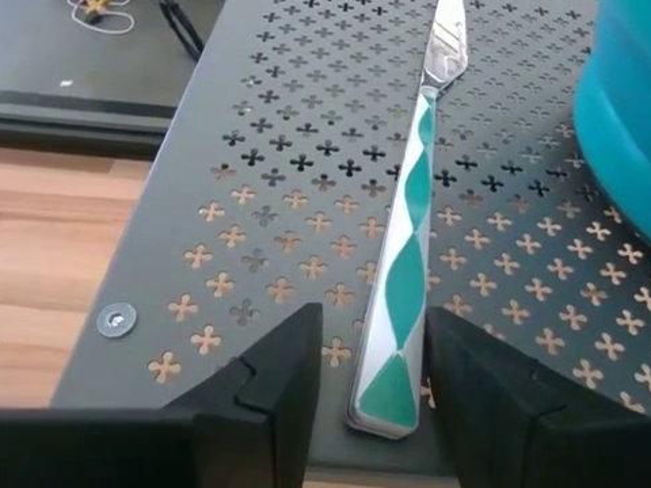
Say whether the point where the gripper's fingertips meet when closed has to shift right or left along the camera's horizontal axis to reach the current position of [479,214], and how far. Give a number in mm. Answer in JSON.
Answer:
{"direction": "right", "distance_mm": 34}

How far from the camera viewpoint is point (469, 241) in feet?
0.431

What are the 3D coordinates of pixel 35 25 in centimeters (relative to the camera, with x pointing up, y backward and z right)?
(94.7, -193.6, -124.9)

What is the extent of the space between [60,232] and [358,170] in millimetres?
258

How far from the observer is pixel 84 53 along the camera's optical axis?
1.835 meters

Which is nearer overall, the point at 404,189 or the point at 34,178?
the point at 404,189

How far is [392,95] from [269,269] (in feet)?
0.294

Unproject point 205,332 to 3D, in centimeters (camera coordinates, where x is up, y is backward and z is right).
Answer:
(-2.3, -11.3, -3.0)

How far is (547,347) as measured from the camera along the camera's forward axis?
11.3 centimetres

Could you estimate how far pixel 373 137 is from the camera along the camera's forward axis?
15.6cm

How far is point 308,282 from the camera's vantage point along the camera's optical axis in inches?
4.81

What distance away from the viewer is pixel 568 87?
0.177 m

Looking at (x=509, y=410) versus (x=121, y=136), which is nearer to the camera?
(x=509, y=410)

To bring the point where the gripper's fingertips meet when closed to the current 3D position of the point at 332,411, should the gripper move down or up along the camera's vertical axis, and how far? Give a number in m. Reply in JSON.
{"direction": "down", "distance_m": 0.020}

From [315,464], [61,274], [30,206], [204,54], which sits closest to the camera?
[315,464]

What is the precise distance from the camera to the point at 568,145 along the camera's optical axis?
157 mm

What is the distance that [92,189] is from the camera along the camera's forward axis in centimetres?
33.7

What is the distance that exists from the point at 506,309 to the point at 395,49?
0.124 meters

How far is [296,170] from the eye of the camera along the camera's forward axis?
0.146 metres

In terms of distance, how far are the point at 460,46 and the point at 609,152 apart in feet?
0.299

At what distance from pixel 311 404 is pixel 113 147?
331mm

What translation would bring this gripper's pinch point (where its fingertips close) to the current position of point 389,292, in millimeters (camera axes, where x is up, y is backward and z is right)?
(7, -5, 2)

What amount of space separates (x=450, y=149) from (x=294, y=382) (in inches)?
4.35

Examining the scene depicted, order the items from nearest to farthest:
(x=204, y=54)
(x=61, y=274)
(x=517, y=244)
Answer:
(x=517, y=244), (x=204, y=54), (x=61, y=274)

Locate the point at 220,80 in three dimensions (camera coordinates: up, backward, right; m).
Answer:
(0.063, -0.172, -0.041)

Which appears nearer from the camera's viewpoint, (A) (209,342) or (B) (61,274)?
(A) (209,342)

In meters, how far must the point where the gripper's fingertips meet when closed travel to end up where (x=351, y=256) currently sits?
0.025
